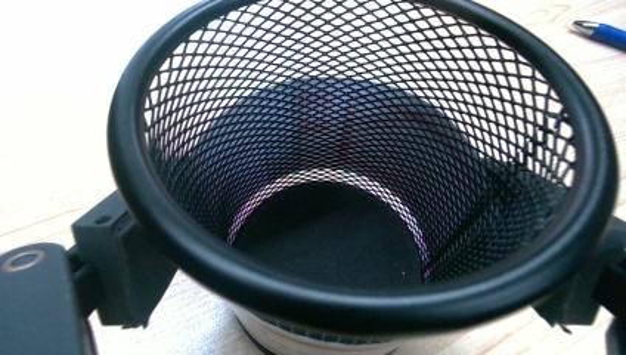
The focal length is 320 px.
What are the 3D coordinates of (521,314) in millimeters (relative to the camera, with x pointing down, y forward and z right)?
(56, 131, 86)

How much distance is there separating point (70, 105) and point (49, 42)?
84 mm

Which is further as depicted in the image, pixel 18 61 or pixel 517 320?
pixel 18 61

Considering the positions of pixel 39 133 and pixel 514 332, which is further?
pixel 39 133

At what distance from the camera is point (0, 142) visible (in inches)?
7.14

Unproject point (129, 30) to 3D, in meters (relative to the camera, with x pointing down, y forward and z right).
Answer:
(-0.117, 0.252, -0.146)

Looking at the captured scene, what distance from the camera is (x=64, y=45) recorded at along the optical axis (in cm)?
23.9

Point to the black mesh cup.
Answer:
[355, 164]

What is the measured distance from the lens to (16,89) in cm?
20.9

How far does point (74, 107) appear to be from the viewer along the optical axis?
199 mm

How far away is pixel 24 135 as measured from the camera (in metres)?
0.185

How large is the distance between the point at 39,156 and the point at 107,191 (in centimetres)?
5.2

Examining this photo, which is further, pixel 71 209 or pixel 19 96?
pixel 19 96

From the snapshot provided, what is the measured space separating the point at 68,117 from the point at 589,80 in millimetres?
344

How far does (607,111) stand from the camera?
20.3cm

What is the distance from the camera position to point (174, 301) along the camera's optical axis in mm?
132

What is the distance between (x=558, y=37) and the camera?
25.2 centimetres
